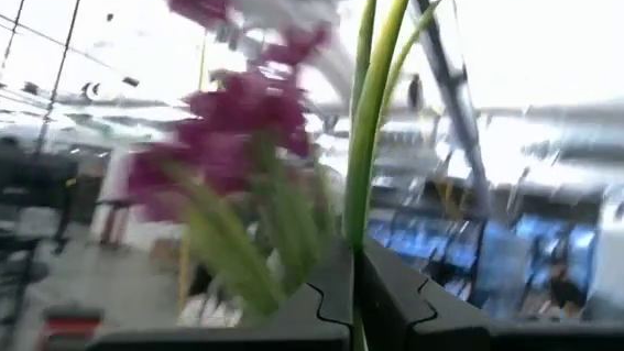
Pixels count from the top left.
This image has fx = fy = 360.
Q: Please determine whether the surface at (64, 343) is closer to the camera than the surface at (371, 270).
A: no
Q: Please determine whether the surface at (7, 216) is closer to the camera than the surface at (406, 116).
A: yes
Q: Please determine whether the surface at (372, 107) is closer to the camera than the surface at (95, 32).
A: yes
Q: How far does the camera sit from the surface at (95, 319) in metres? A rough figure will do.
A: About 2.7 metres.
